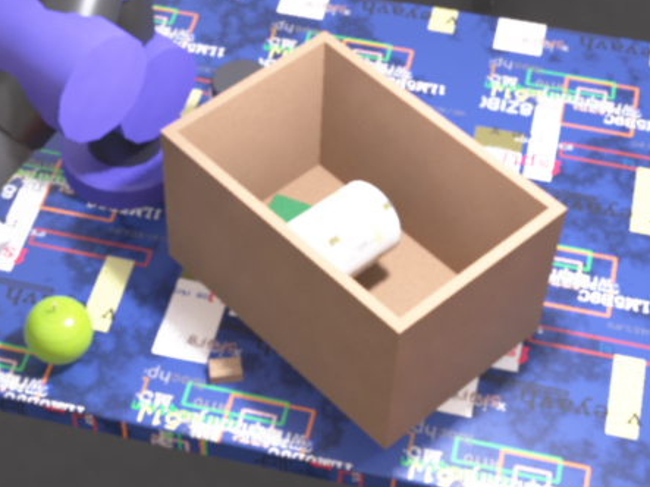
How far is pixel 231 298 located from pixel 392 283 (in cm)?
15.8

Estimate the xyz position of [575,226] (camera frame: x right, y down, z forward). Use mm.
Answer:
(249, -17, 1480)

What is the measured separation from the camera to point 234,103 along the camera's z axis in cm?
134.7

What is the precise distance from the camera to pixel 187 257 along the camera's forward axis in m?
1.409

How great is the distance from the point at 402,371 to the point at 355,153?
30.3cm

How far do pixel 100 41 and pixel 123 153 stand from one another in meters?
0.252

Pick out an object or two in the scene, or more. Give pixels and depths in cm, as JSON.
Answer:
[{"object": "block", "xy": [225, 370], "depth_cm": 133.6}]

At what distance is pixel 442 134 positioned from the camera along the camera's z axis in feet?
4.354

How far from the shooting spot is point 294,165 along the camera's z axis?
1485 mm

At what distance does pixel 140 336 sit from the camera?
137.2cm

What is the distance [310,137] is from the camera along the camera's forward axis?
147.6cm

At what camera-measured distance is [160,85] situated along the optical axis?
4.545 ft

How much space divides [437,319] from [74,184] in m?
0.447

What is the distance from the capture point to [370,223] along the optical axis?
1.345 metres

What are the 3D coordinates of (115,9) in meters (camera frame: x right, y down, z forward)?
(-0.179, -0.199, 1.259)
